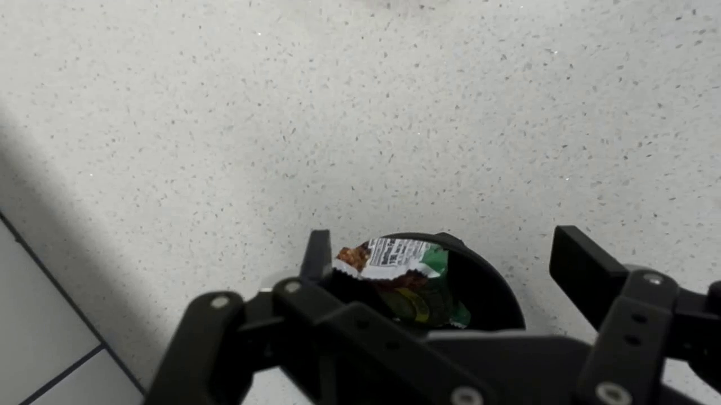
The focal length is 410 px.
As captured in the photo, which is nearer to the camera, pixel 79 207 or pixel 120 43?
pixel 120 43

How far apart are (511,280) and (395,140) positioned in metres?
0.12

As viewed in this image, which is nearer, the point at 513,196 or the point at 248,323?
the point at 248,323

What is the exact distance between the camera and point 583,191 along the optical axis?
10.15 inches

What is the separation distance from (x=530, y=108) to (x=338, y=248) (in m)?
0.16

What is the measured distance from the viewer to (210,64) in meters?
0.29

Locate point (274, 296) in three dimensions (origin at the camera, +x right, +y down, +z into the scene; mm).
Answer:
(-24, 26, 113)

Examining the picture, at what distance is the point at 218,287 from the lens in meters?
0.34

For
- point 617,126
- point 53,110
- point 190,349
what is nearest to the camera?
point 190,349

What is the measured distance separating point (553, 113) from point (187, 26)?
24.8cm

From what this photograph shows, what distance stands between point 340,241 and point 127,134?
184 millimetres

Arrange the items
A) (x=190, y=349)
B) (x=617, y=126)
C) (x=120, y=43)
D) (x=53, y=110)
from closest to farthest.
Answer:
(x=190, y=349) < (x=617, y=126) < (x=120, y=43) < (x=53, y=110)

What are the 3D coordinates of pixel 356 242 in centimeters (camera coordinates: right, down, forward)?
(-0.5, 2.9, 29.9)

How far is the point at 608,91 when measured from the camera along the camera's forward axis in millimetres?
241

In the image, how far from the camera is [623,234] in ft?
0.85

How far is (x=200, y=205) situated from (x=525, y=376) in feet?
0.93

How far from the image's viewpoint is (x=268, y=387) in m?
0.35

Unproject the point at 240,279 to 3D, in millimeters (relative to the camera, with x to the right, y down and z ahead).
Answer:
(-98, 61, 330)

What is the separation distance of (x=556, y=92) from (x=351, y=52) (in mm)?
129

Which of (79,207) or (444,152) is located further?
(79,207)

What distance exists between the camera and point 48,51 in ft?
1.03

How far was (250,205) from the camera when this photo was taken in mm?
310

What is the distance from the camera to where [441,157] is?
27.1cm
